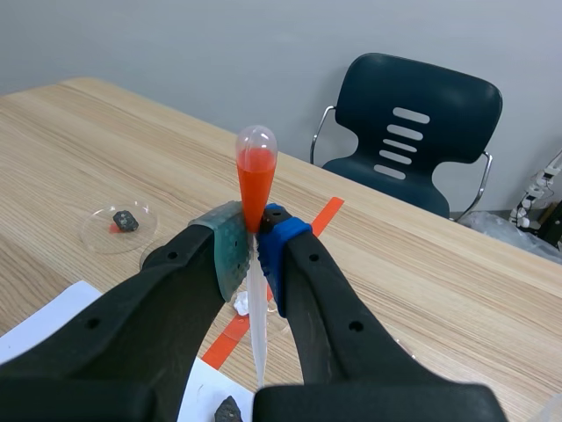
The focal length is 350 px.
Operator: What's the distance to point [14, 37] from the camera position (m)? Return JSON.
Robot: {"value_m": 0.930}
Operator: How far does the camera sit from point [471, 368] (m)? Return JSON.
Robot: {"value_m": 0.349}
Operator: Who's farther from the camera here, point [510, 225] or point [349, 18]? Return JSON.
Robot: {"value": "point [510, 225]"}
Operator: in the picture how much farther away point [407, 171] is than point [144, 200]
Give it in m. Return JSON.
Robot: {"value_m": 0.655}
